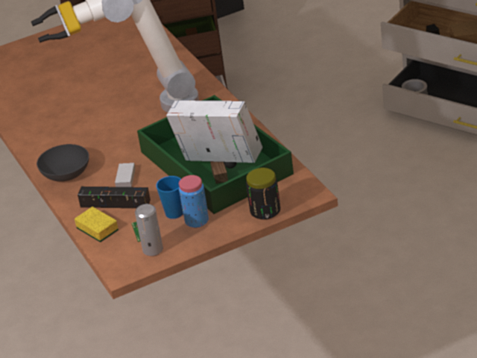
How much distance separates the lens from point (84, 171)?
397.0 cm

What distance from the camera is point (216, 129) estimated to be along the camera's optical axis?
3754 millimetres

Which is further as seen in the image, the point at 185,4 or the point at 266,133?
the point at 185,4

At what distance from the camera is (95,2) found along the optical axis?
387.7cm

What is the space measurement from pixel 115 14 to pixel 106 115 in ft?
1.316

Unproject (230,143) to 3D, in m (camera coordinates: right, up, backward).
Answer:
(-0.021, 0.094, -3.773)

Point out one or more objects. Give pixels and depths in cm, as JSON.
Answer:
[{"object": "bowl", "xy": [63, 162], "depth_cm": 400.1}, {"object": "jar", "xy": [193, 201], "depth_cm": 364.8}]

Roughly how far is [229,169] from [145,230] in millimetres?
407

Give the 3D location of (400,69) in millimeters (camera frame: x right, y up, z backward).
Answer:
(657, 443, -5767)

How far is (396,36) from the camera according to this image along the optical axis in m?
5.300

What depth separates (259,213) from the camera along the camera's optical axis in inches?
145.00

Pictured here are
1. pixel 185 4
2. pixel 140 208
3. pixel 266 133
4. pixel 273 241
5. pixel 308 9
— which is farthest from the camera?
pixel 308 9

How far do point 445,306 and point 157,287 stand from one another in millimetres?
978

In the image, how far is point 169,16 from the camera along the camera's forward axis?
212.83 inches

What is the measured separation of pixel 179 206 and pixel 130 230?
0.468ft

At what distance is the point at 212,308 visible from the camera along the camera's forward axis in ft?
15.523

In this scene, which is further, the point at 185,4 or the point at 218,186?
the point at 185,4

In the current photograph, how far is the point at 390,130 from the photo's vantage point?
17.817 ft
